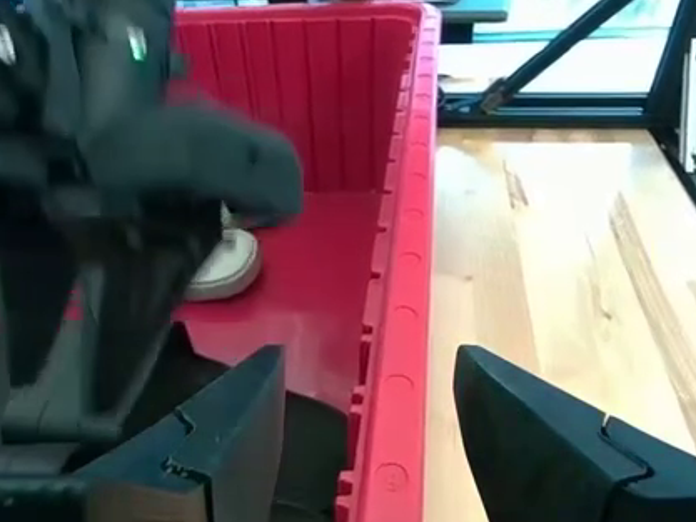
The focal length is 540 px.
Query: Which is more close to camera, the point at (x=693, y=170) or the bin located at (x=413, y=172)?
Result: bin located at (x=413, y=172)
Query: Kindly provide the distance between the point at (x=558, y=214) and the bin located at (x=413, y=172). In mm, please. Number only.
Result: 378
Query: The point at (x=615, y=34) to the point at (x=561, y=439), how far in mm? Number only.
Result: 822
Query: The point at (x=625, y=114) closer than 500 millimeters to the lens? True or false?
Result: false
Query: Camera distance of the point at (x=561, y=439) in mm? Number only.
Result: 69
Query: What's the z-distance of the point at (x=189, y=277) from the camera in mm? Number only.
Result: 209
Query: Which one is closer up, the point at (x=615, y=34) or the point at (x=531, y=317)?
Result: point at (x=531, y=317)
